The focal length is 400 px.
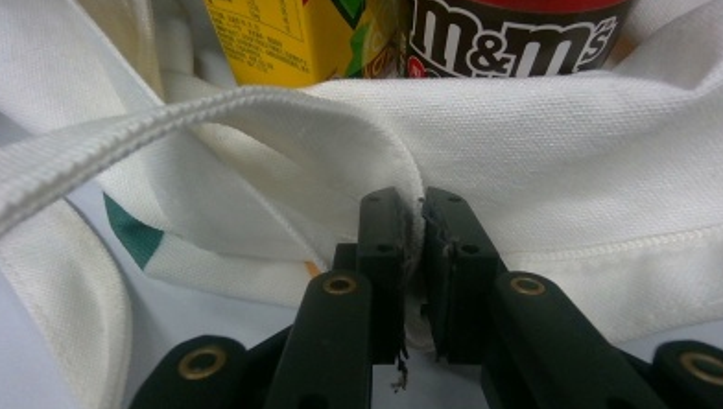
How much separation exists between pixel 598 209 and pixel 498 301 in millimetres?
47

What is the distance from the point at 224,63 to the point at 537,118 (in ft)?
0.40

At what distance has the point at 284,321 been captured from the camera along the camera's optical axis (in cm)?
11.2

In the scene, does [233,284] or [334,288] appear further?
[233,284]

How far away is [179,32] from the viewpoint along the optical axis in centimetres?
15.2

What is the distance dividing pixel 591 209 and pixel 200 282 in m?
0.11

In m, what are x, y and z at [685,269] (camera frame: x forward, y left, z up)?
(0.094, -0.078, -0.016)

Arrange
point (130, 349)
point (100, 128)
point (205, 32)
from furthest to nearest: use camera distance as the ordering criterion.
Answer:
point (205, 32) → point (130, 349) → point (100, 128)

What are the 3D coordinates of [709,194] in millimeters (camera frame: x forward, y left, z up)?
(90, -80, 2)

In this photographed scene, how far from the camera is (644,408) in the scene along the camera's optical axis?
0.04 m

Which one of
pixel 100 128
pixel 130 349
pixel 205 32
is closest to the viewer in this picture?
pixel 100 128

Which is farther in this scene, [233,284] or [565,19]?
[233,284]

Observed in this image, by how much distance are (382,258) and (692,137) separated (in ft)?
0.27

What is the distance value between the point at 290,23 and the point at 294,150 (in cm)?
4.5

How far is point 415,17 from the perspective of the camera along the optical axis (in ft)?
0.35

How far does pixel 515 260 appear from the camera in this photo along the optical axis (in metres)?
0.10

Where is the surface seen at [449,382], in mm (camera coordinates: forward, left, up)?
(106, -23, -48)

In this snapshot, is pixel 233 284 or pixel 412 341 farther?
pixel 233 284

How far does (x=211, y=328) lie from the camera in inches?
4.46

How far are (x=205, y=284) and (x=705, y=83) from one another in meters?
0.13

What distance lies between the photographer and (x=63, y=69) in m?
0.11

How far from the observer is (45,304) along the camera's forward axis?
0.375 ft

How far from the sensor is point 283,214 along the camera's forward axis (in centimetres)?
10.1
